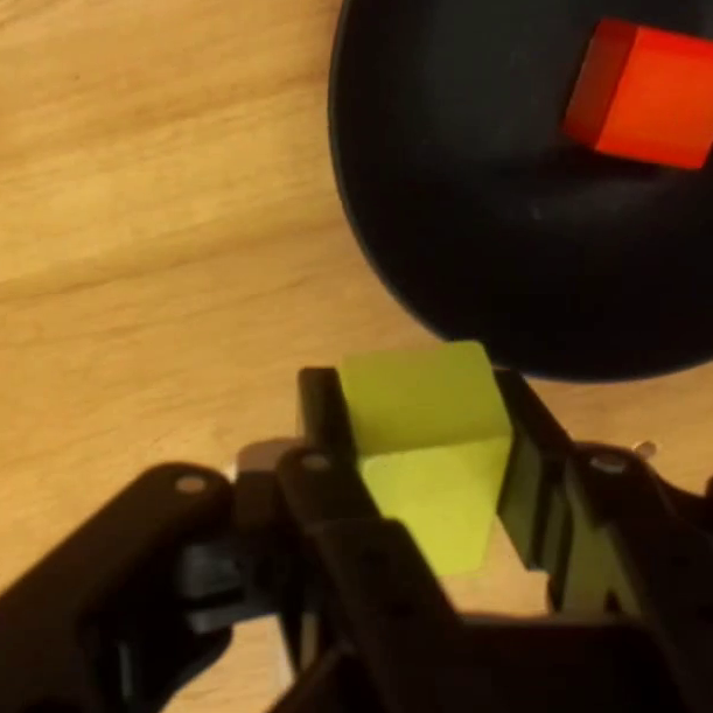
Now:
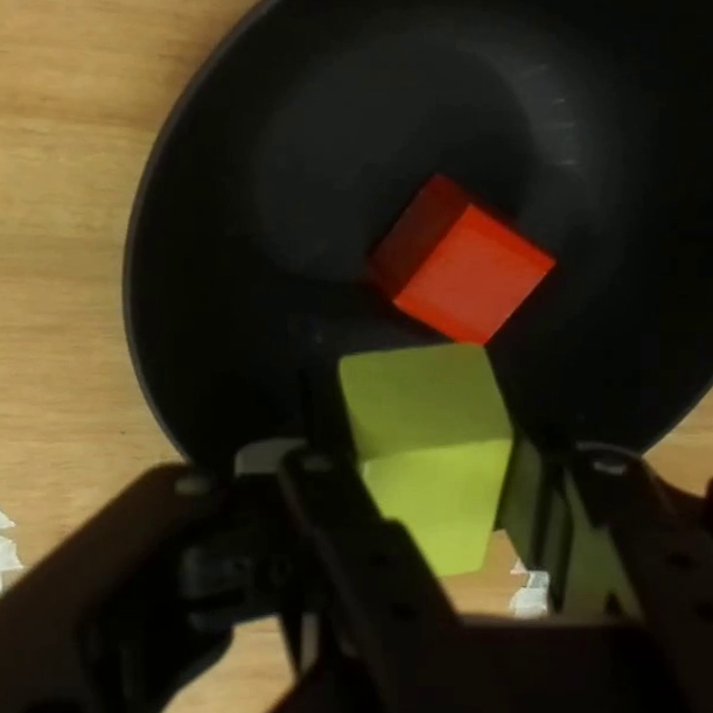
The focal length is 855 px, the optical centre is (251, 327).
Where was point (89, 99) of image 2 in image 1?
[270, 73]
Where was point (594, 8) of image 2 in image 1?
out of view
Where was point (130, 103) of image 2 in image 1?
[303, 63]
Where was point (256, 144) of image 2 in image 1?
[422, 56]
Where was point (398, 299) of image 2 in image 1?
[599, 144]
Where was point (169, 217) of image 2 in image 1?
[366, 139]
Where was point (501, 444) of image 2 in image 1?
on the gripper
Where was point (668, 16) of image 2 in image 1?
out of view
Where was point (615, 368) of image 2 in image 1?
out of view
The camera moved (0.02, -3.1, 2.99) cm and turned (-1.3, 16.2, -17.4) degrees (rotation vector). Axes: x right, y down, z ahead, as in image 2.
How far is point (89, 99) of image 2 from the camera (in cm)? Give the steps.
Match in image 1: (270, 73)
Lens distortion: small
Without the rotation = (270, 73) rotated by (1.3, -16.2, 17.4) degrees = (108, 27)
Parallax in y = 27 − 99 = -72 px
Pixels from centre = 27 − 327 = -300 px
Depth = (focal length × move down − pixels from centre × move ahead) ÷ parallax = (855 × (-3.1) − (-300) × 2.99) ÷ (-72) = (-2650.5 − (-897)) ÷ (-72) = -1753.5 ÷ (-72) = 24.4 cm
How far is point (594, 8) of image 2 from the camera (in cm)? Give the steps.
Match in image 1: out of view, so can't triangulate
Depth ≈ 21.6 cm
